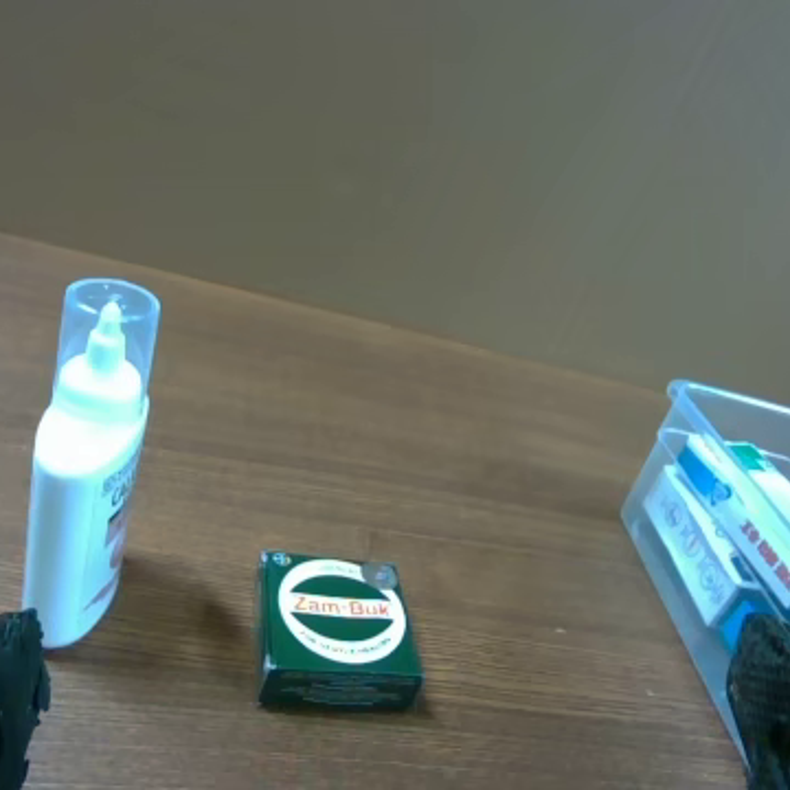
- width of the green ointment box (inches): 2.5
